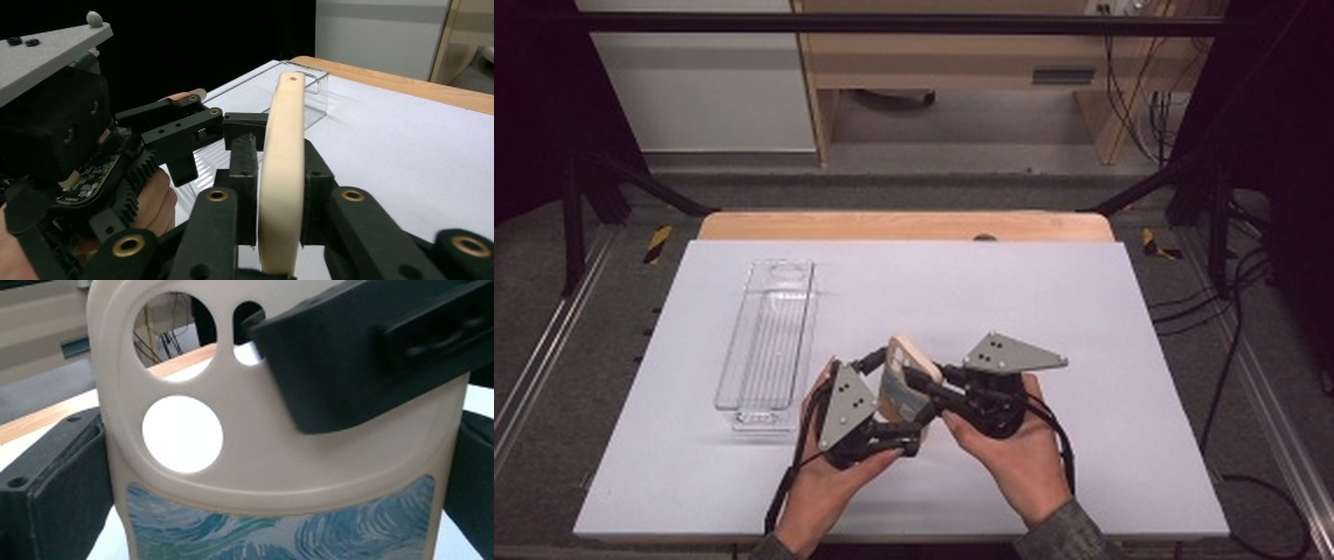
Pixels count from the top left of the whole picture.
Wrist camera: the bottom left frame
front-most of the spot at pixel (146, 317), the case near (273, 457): the case near (273, 457)
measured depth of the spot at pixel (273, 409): 7.4 centimeters
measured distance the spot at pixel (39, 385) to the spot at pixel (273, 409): 236.6 centimeters
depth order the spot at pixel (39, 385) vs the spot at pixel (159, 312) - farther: the spot at pixel (39, 385)
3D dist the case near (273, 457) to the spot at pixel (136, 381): 3.0 centimeters
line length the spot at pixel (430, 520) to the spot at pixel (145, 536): 6.1 centimeters
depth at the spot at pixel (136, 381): 6.9 centimeters
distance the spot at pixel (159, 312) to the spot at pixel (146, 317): 7.1 centimeters
